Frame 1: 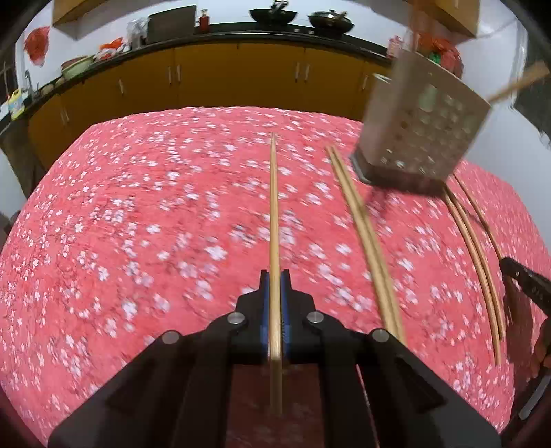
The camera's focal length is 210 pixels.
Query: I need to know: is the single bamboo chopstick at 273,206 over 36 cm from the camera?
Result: no
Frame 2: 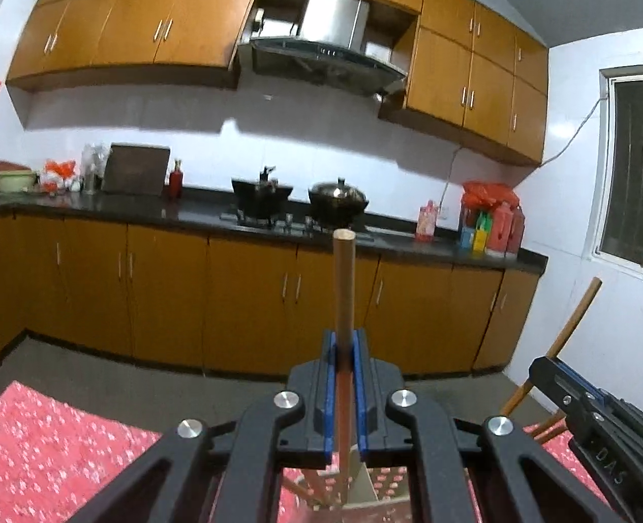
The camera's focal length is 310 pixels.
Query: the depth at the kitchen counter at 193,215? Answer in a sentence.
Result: From the lens, the kitchen counter at 193,215 is about 132.6 cm away.
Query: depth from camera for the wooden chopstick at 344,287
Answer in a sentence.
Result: The wooden chopstick at 344,287 has a depth from the camera of 9.7 cm.
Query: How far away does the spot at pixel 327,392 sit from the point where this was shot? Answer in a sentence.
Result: The picture puts the spot at pixel 327,392 at a depth of 8.5 cm.
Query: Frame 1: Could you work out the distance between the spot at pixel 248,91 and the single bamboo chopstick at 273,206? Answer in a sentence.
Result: The vector from the spot at pixel 248,91 to the single bamboo chopstick at 273,206 has a length of 123.5 cm.
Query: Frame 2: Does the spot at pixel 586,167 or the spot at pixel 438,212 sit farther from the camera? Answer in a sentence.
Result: Ranking the spot at pixel 586,167 and the spot at pixel 438,212 by depth, the farther comes out as the spot at pixel 438,212.
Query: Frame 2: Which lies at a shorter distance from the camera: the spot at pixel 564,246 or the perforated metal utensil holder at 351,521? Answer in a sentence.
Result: Comparing the spot at pixel 564,246 with the perforated metal utensil holder at 351,521, the nearer to the camera is the perforated metal utensil holder at 351,521.
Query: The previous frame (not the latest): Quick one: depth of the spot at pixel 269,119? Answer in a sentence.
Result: The picture puts the spot at pixel 269,119 at a depth of 27.3 cm.
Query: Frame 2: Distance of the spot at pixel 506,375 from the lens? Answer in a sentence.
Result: Measured from the camera, the spot at pixel 506,375 is 181.8 cm away.
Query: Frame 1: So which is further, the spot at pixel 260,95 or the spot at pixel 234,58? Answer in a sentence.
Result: Of the two, the spot at pixel 260,95 and the spot at pixel 234,58, the farther is the spot at pixel 260,95.
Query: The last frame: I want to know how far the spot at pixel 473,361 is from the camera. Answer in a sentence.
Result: The distance from the camera to the spot at pixel 473,361 comes out to 172.0 cm.
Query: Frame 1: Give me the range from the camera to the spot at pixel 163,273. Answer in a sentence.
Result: Relative to the camera, the spot at pixel 163,273 sits at a depth of 12.5 cm.
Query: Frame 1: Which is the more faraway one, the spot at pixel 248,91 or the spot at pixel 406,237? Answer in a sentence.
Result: Between the spot at pixel 248,91 and the spot at pixel 406,237, the greater distance from the camera belongs to the spot at pixel 248,91.
